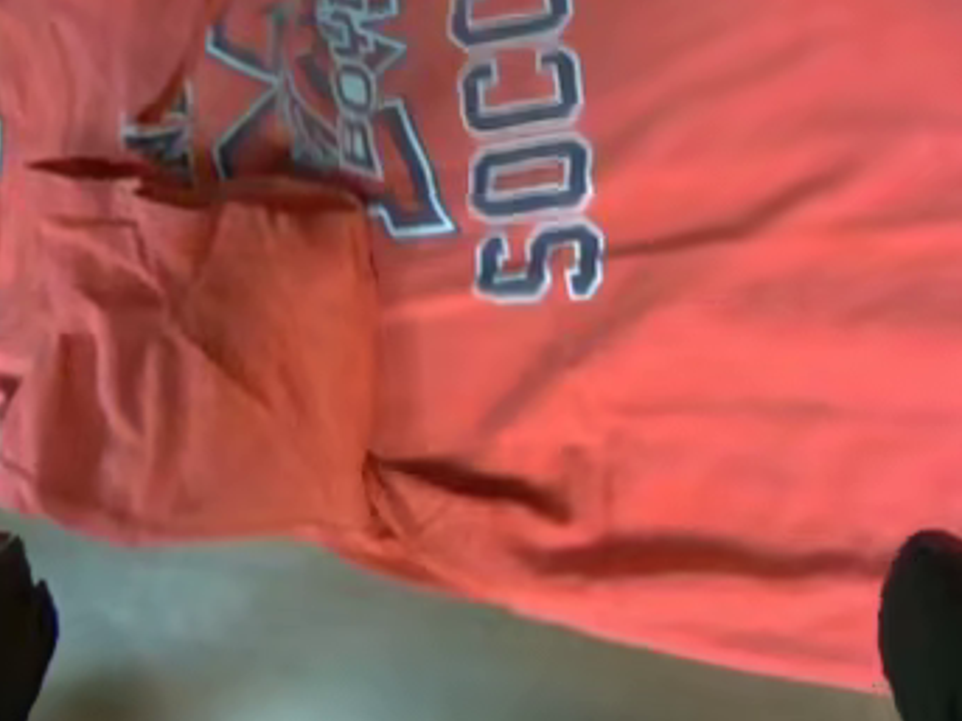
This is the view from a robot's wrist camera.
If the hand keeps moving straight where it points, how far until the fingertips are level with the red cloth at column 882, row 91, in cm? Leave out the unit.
19.7
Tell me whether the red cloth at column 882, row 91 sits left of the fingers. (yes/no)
No
